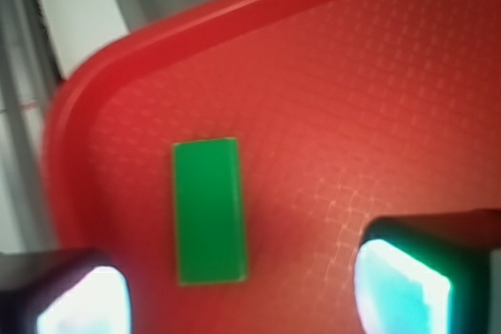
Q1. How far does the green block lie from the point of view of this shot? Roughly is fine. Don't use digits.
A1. thirteen centimetres

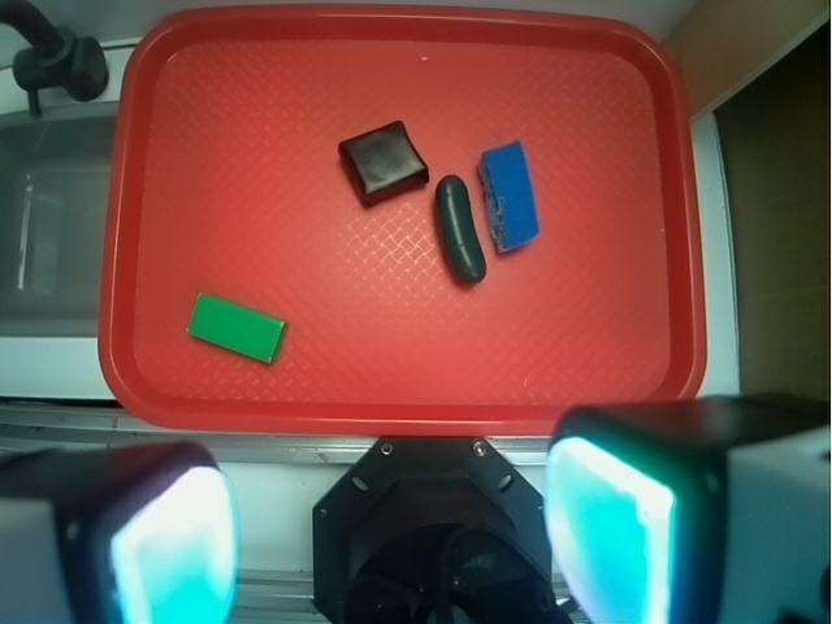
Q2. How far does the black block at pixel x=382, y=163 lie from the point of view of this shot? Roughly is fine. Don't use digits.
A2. twenty-eight centimetres

